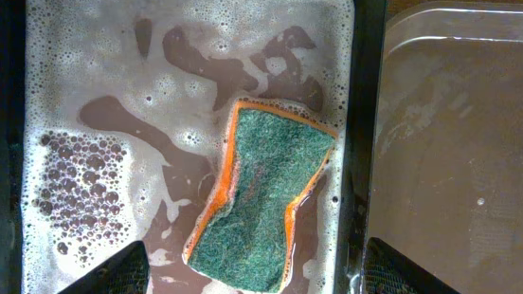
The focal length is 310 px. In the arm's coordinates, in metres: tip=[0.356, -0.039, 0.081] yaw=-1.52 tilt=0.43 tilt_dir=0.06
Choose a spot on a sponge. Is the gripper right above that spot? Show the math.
Sponge: at (258, 199)
Going straight down, the gripper lands at: (257, 211)
Error right in the picture: about 0.000 m
Error up in the picture: about 0.006 m
Picture right, in the arm's axes = (cos(yaw), sin(yaw)) = (cos(-1.52), sin(-1.52)) = (0.051, -0.999)
Picture up, in the arm's axes = (-sin(yaw), cos(yaw)) = (0.999, 0.051)
Move = error right * picture right + error up * picture up = 0.000 * (0.051, -0.999) + 0.006 * (0.999, 0.051) = (0.006, 0.000) m
New position = tip + move = (0.356, -0.039) + (0.006, 0.000) = (0.362, -0.039) m
Length of the move = sqrt(0.006^2 + 0.000^2) = 0.006 m
Lined up (within 0.02 m)? 0.006 < 0.02, so yes
